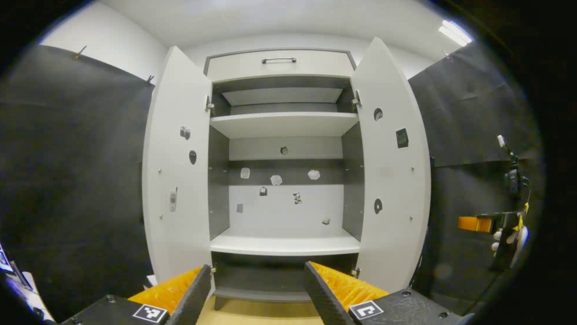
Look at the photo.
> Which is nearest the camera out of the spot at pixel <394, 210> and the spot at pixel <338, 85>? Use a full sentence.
The spot at pixel <394, 210> and the spot at pixel <338, 85> differ in depth, and the closer of them is the spot at pixel <394, 210>.
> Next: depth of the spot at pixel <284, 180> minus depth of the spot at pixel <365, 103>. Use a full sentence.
Along the viewing axis, the spot at pixel <284, 180> lies beyond the spot at pixel <365, 103> by 27 cm.
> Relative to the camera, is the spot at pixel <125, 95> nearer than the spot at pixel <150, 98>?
yep
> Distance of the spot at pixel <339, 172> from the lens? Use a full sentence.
From the look of it, the spot at pixel <339, 172> is 75 cm from the camera.
